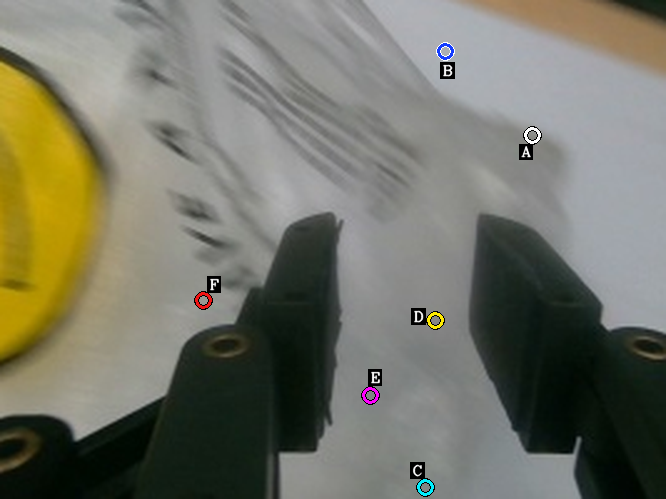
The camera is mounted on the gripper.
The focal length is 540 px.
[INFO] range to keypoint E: 17.7 cm
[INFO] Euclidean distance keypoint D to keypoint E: 3.7 cm
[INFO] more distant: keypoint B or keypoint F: keypoint B
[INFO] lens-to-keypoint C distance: 16.4 cm
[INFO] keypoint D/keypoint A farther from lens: keypoint A
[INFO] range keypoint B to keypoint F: 18.3 cm
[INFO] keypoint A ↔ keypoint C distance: 16.9 cm
